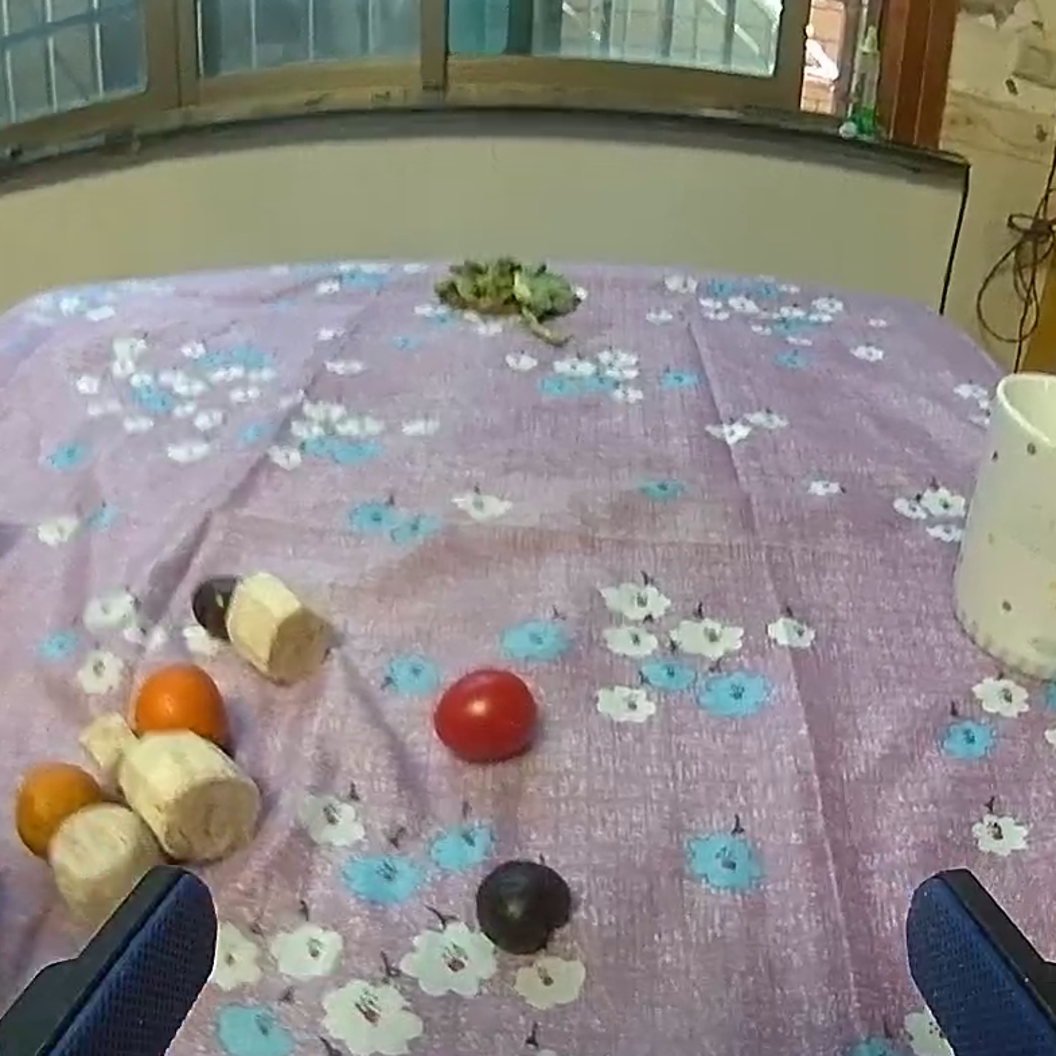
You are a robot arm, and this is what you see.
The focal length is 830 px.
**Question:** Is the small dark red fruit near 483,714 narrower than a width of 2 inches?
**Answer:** yep

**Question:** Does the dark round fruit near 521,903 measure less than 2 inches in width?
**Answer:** yep

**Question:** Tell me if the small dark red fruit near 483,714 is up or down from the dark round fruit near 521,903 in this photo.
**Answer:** up

